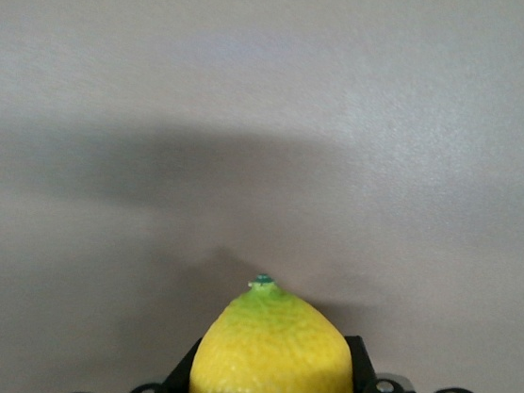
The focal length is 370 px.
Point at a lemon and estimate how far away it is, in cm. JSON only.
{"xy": [270, 371], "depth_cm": 10.8}
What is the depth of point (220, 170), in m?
0.15
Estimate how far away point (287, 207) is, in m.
0.16
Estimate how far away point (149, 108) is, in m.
0.15
